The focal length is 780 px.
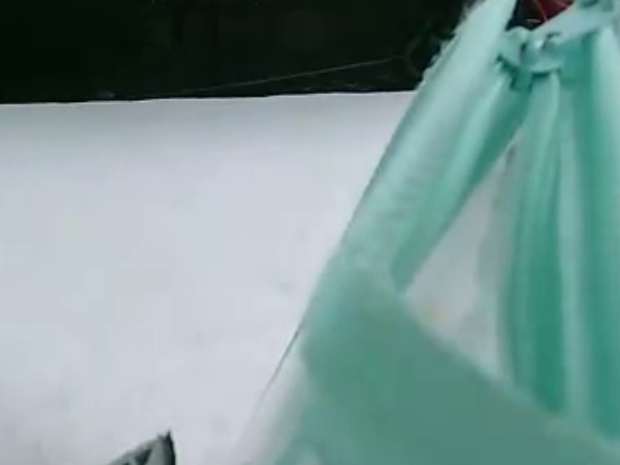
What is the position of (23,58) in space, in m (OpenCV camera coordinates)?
(-0.232, -0.141, 0.629)

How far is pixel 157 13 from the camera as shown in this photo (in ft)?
2.044

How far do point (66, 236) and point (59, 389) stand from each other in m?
0.099

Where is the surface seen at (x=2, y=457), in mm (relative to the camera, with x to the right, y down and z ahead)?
(-116, 85, 282)

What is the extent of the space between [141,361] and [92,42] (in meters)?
0.376

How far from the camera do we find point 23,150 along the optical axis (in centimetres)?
43.7

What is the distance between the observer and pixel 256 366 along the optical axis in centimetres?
33.7

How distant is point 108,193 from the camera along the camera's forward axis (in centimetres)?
41.7

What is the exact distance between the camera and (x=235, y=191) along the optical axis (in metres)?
0.435

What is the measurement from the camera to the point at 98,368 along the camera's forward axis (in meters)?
0.322

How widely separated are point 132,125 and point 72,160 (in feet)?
0.168

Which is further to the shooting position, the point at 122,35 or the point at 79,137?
the point at 122,35

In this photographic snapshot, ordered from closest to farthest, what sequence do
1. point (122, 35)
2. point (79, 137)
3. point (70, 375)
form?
point (70, 375) → point (79, 137) → point (122, 35)

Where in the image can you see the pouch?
[469, 436]

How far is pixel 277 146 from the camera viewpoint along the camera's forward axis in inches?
18.76

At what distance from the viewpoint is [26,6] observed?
0.594m

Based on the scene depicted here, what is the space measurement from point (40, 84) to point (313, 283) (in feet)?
1.239

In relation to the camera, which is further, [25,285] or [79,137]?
[79,137]
